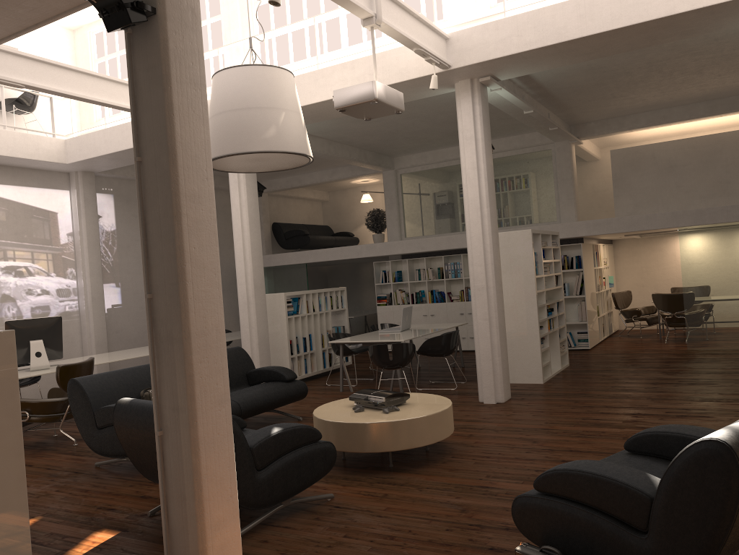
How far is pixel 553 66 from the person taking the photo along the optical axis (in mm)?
9552

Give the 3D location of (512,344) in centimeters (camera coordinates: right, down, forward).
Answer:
(255, 119, 1141)

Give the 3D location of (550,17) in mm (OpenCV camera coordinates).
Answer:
(2406, -3453, 8517)

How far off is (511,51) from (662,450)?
6018 mm

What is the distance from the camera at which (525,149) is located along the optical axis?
15995 millimetres

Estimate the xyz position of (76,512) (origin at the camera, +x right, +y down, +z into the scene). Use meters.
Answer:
(-2.89, 2.30, 6.30)

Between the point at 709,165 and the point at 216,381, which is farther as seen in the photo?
the point at 709,165

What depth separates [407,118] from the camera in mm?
13409

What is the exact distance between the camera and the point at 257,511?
19.4ft

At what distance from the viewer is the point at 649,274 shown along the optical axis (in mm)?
18219

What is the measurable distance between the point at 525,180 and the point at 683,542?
13480 mm

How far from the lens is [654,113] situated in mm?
14398

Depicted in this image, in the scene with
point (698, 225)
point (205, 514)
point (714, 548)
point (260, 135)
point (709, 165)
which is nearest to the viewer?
point (714, 548)

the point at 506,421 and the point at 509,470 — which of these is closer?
the point at 509,470

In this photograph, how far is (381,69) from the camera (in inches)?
386

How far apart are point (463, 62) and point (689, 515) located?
7.24m

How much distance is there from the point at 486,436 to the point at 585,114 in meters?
9.11

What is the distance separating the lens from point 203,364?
440 centimetres

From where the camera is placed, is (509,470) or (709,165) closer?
(509,470)

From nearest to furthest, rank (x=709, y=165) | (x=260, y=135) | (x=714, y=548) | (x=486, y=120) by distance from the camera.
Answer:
(x=714, y=548) → (x=260, y=135) → (x=486, y=120) → (x=709, y=165)

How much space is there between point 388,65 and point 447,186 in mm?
7642

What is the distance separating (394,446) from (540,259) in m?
6.17

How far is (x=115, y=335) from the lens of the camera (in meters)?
15.5
